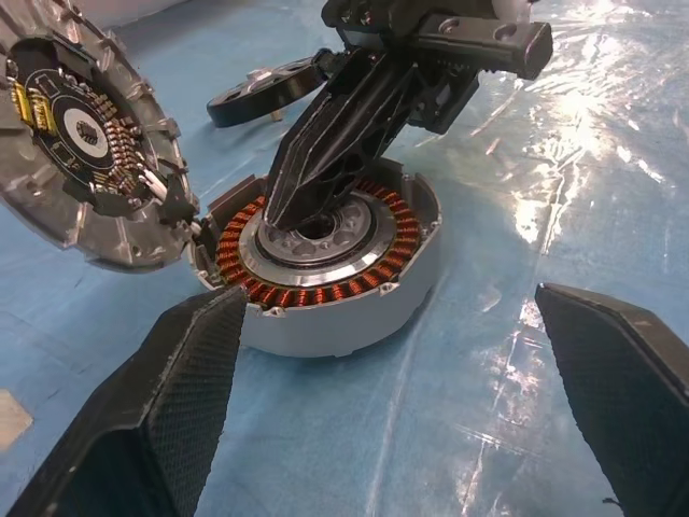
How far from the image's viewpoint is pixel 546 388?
120 millimetres

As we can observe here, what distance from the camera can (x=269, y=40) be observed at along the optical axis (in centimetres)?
41.0

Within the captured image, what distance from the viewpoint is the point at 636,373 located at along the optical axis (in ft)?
0.217

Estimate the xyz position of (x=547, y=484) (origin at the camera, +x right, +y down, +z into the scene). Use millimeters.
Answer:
(49, 55, 102)

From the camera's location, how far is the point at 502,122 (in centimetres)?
23.8

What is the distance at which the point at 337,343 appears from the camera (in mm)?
125

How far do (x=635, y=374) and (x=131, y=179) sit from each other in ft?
0.444

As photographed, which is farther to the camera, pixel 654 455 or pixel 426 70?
pixel 426 70

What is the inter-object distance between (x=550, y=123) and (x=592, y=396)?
194mm

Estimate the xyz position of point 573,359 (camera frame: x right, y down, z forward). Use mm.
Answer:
(46, 20, 85)

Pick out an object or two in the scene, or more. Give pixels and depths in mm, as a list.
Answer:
- lid (81, 151): 112 mm
- spoked rotor (264, 93): 258 mm

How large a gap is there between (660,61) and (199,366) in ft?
1.088

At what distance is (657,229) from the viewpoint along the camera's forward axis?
16.0cm

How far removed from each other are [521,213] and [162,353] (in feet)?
0.508

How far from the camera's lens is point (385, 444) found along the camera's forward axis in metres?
0.114

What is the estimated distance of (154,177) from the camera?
138 mm

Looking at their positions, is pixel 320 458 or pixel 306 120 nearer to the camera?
pixel 320 458

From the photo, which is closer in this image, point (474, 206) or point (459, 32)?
point (459, 32)
